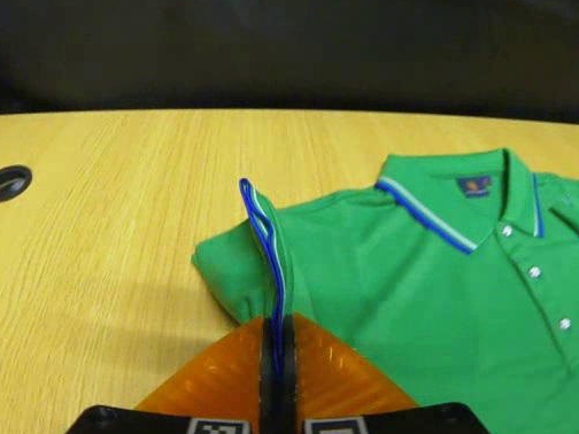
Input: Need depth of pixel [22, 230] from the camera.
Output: 21.3 centimetres
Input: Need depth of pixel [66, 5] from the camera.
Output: 24.8 centimetres
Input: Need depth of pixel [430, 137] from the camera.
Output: 34.4 centimetres
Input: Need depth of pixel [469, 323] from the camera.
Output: 19.1 centimetres
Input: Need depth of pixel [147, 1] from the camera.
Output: 26.4 centimetres
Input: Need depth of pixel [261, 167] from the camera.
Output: 28.9 centimetres
